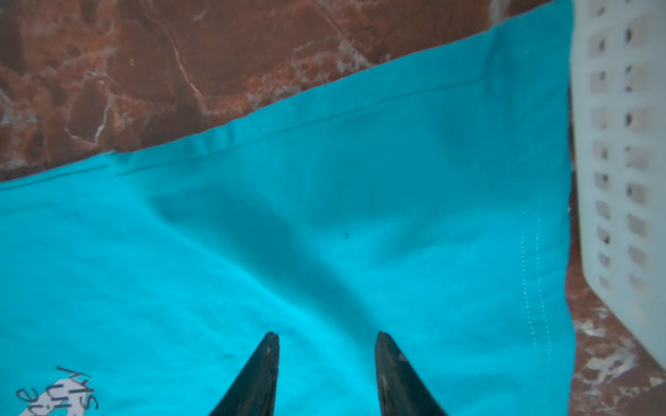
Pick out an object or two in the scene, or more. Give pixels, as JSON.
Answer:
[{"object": "white perforated basket", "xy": [619, 144]}]

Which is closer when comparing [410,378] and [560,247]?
[410,378]

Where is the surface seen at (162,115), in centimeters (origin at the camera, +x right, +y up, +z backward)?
(-7.3, 3.9, -10.5)

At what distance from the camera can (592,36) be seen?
0.090 m

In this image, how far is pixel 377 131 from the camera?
10.2cm

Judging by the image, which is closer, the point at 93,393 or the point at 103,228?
the point at 103,228

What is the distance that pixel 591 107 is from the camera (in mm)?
92

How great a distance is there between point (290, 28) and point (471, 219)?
11.1 centimetres

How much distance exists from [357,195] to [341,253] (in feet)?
0.094

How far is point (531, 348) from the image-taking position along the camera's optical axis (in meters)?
0.128

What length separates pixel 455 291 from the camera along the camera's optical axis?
0.394 feet

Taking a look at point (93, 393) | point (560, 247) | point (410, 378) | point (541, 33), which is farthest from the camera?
point (93, 393)

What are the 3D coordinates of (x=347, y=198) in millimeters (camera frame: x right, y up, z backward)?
(11, 5, -110)

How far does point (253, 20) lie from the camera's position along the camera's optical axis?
0.308 feet

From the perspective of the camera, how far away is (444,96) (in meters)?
0.097

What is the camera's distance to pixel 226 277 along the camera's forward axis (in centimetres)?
12.3

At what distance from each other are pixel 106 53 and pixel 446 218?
16.5cm

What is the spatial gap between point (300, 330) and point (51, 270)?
137 mm
